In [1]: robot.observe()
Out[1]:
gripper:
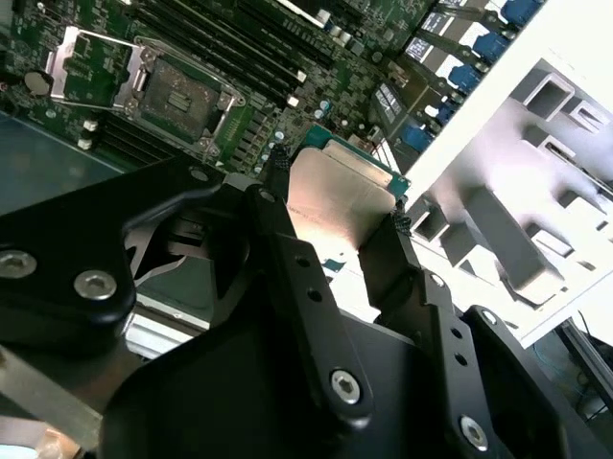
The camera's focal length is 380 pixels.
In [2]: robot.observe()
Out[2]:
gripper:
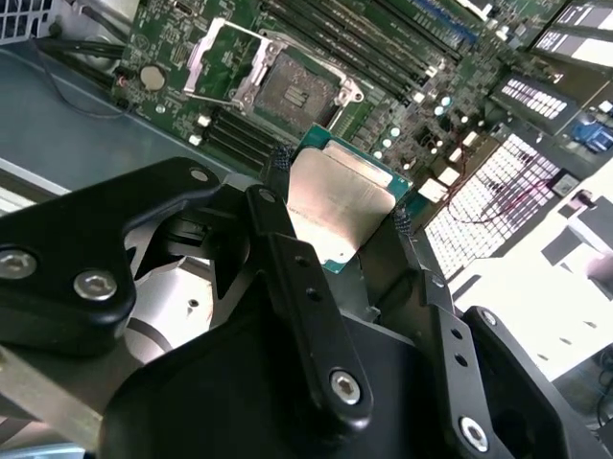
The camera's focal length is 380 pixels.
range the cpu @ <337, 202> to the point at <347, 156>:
1.9 cm
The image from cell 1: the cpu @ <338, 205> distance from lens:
14.5 cm
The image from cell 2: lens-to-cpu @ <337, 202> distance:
14.6 cm
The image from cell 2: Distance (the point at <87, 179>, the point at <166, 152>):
9.8 cm
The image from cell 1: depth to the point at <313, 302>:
7.6 cm
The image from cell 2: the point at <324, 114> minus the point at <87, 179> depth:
10.0 cm
